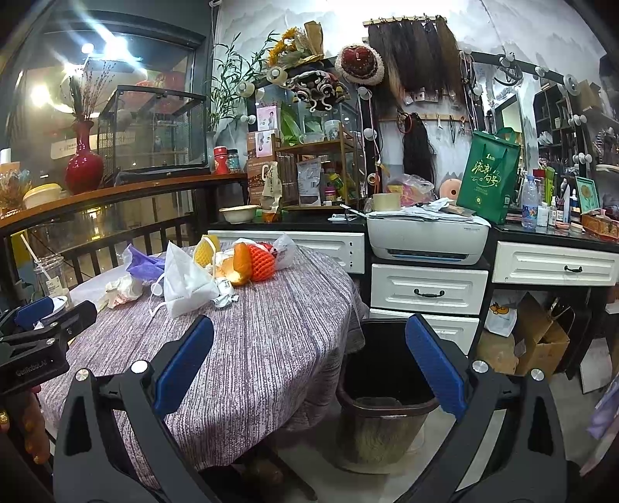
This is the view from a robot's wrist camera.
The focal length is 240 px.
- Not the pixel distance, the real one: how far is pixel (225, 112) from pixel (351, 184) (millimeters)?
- 1005 millimeters
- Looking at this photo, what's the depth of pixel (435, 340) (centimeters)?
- 8.3 centimeters
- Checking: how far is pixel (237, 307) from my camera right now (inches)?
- 14.5 inches
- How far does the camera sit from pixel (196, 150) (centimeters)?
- 122.5 centimeters
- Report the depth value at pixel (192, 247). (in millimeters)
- 791 millimeters
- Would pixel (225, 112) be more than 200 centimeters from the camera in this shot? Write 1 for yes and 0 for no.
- 0
